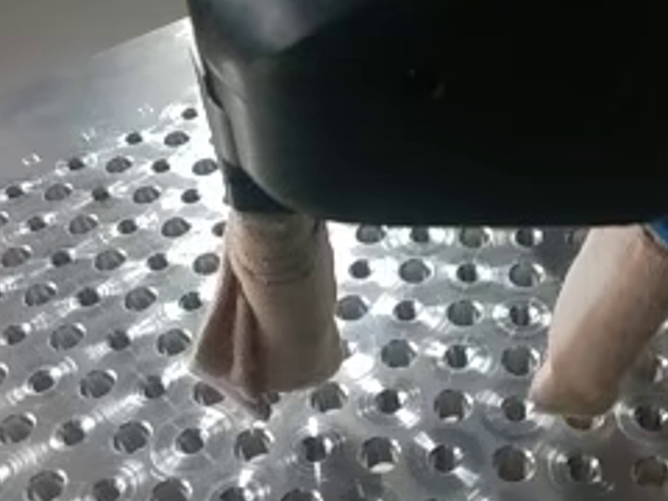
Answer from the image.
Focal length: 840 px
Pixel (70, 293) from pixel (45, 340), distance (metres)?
0.017 metres
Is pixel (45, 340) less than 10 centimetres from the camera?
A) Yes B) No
B) No
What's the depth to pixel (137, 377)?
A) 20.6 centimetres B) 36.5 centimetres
A) 20.6 centimetres
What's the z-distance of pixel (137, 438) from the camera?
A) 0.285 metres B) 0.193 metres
B) 0.193 metres
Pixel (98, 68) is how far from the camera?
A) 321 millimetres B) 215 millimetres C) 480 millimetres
A) 321 millimetres
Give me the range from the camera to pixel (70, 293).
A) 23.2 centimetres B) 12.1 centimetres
A) 23.2 centimetres
